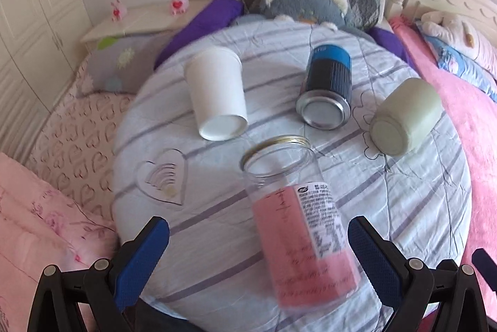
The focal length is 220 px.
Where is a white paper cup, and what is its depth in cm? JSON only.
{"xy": [214, 73], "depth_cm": 21.8}
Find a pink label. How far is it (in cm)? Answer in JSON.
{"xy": [309, 256], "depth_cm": 12.7}
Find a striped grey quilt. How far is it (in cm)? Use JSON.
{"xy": [210, 278], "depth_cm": 16.9}
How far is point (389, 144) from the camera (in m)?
0.223
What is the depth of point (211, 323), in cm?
15.2
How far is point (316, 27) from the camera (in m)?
0.401
